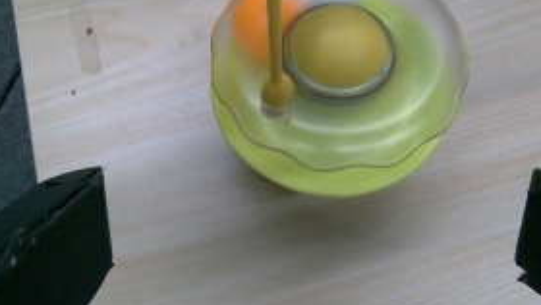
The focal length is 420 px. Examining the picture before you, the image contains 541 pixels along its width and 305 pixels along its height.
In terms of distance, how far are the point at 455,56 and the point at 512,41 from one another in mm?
86

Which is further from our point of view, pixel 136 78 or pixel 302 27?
pixel 136 78

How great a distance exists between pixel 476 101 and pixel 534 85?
0.03m

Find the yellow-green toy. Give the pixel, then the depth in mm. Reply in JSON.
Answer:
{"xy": [339, 74], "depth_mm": 131}

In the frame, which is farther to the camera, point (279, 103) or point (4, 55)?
point (4, 55)

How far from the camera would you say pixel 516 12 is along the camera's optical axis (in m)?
0.20

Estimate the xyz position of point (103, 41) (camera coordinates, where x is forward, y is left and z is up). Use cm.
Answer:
(20.2, 8.0, 5.4)

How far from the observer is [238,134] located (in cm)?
14.2

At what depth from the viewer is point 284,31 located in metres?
0.14

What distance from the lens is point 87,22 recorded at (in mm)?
205

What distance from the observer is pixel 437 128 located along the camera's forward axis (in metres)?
0.13

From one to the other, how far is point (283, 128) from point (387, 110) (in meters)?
0.03

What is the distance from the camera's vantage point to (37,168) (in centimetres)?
18.5

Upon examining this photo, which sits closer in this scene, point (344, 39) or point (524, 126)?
point (344, 39)

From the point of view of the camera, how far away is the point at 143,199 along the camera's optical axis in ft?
0.59

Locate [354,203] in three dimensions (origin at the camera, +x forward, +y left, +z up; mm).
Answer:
(180, -36, -22)

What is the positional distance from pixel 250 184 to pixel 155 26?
3.59 inches

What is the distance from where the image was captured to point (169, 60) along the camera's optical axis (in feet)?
0.65
